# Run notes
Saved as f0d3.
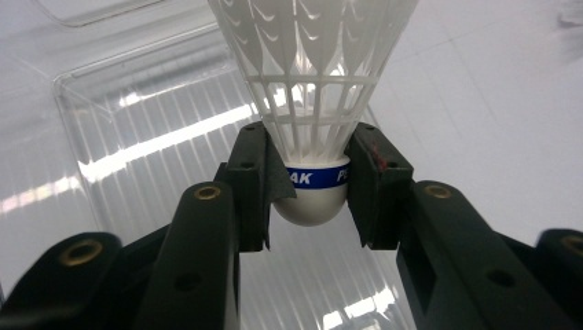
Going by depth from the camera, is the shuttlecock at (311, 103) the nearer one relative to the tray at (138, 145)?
Yep.

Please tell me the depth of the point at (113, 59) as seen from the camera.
Around 20 cm.

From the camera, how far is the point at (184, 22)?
Around 21 cm.

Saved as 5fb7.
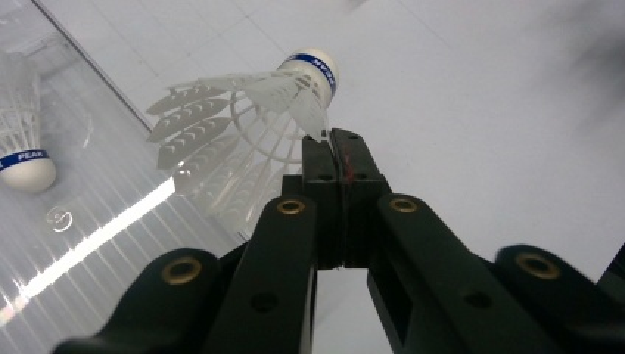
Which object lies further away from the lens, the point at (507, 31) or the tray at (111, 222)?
The point at (507, 31).

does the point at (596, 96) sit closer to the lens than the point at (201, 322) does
Nope.

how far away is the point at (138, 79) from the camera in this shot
Around 24 cm.

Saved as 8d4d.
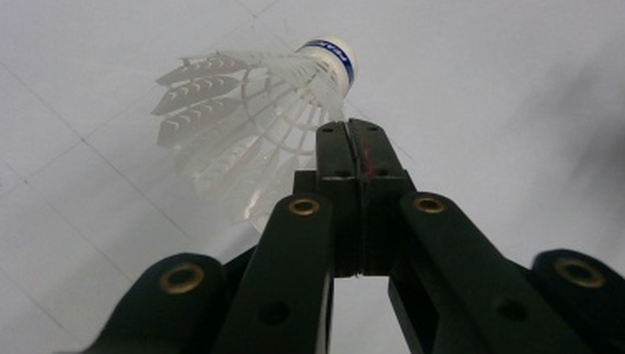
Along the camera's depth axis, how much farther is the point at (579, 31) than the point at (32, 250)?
Around 12 cm.

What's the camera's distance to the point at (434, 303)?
Around 6 cm.

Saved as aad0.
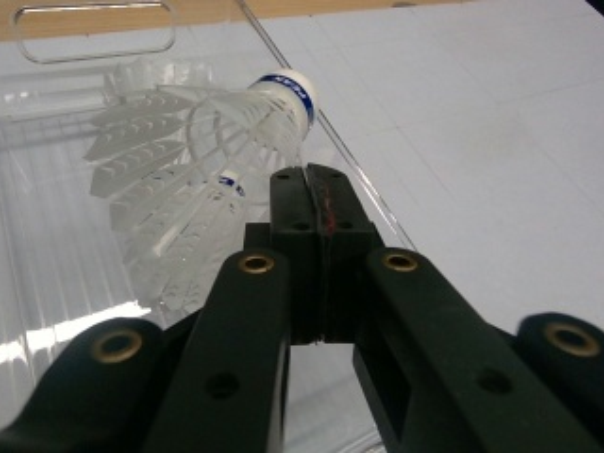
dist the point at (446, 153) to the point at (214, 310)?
Around 30 cm.

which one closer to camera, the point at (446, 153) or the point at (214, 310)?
The point at (214, 310).

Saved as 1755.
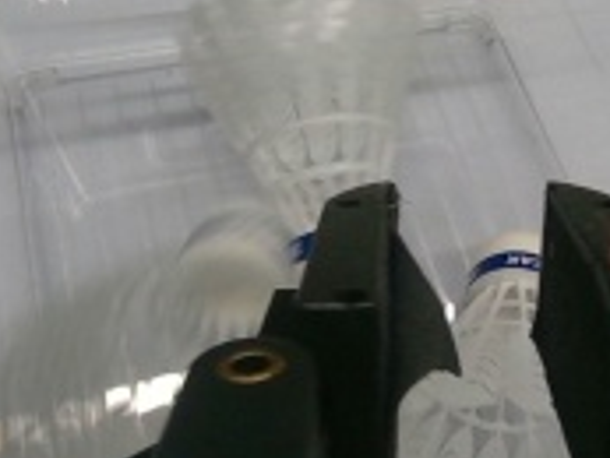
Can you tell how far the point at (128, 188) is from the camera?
Around 23 cm.

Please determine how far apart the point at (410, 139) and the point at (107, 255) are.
Around 9 cm.

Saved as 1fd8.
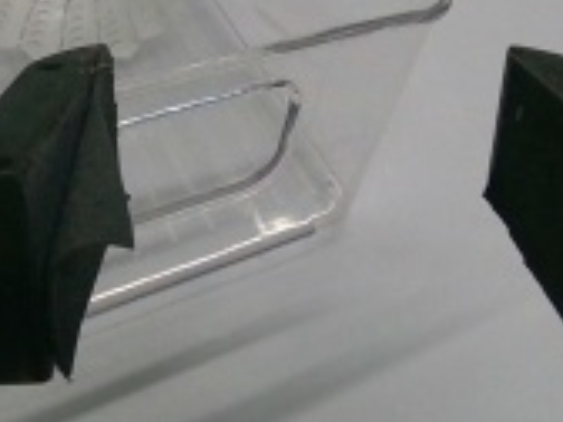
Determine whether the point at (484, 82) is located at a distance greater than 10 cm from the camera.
Yep.

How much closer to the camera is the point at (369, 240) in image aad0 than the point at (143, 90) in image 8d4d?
10 cm.

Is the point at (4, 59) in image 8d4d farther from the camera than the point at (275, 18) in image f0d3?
Yep.

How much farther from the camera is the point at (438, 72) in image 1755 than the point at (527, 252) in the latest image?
15 cm.

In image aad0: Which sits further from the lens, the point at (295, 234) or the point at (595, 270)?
The point at (595, 270).

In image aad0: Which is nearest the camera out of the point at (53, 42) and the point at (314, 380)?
The point at (314, 380).

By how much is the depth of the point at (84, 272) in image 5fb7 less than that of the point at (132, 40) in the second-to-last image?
5 cm.

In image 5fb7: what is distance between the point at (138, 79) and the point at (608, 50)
Around 42 cm.

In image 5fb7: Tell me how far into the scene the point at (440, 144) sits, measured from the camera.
Around 26 cm.

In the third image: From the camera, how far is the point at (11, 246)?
Around 16 cm.

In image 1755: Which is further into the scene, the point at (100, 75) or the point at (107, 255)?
The point at (100, 75).

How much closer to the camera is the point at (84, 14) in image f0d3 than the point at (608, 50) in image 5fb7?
10 cm.

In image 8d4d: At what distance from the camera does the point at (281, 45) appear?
Around 22 cm.

